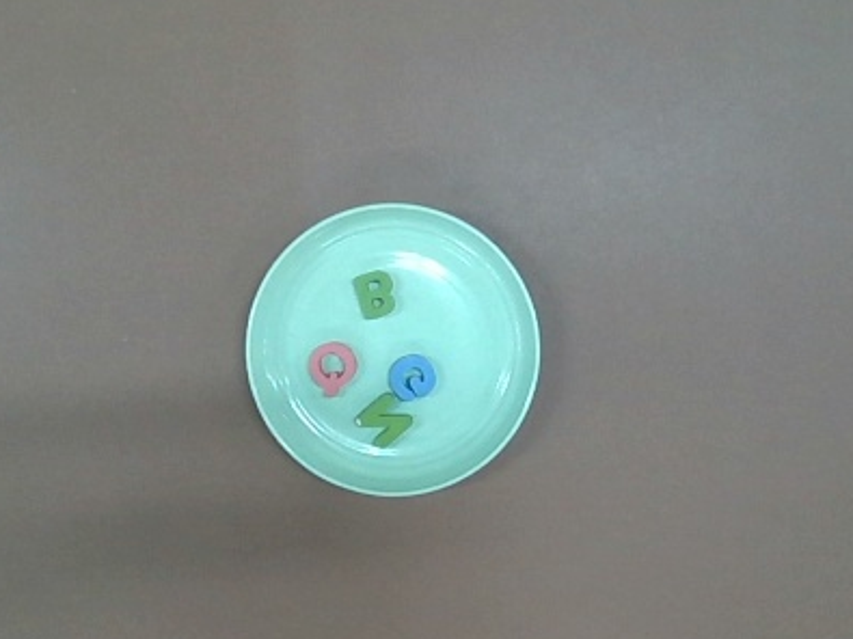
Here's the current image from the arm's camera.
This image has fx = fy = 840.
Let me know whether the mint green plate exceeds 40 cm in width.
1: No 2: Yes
1
